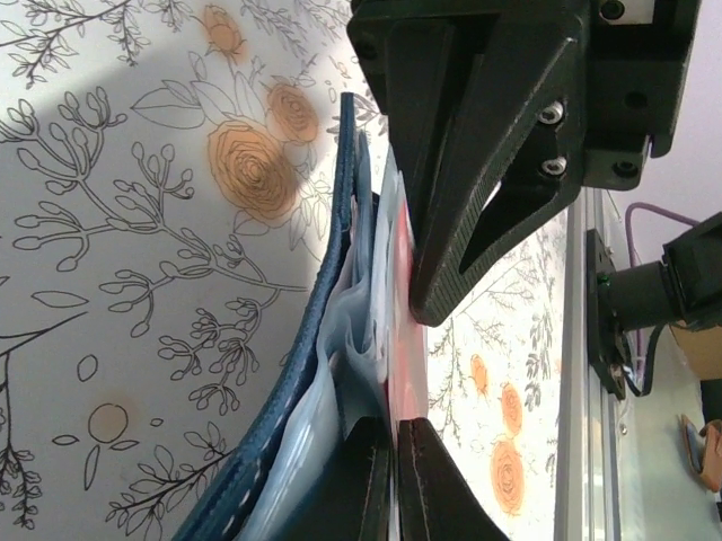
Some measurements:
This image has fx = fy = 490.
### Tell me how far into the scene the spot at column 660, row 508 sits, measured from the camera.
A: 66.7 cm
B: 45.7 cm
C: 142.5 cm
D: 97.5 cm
B: 45.7 cm

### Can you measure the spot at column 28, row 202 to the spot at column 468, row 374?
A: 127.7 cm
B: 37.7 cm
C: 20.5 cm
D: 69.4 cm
C: 20.5 cm

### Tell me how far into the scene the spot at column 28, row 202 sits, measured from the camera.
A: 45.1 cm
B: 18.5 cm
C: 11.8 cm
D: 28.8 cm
C: 11.8 cm

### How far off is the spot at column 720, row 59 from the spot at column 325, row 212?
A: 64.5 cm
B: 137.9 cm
A: 64.5 cm

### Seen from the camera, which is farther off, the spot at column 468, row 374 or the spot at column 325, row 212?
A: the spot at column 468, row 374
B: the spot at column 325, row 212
A: the spot at column 468, row 374

